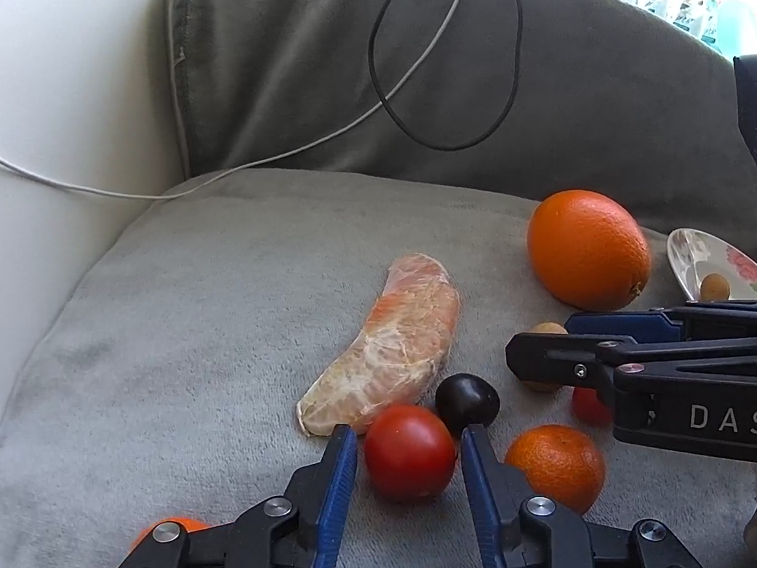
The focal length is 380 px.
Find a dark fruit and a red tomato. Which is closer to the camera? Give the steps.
Dark fruit: pixel (468, 399), depth ≈ 13.6 cm
Red tomato: pixel (409, 453), depth ≈ 10.7 cm
Comparison: 10.7 < 13.6
Closer to the camera: red tomato
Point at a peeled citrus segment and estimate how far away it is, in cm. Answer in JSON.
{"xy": [387, 346], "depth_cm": 14.1}
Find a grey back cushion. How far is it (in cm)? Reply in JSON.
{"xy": [356, 83], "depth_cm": 23.4}
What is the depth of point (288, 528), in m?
0.071
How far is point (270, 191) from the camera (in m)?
0.244
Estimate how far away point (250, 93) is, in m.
0.232
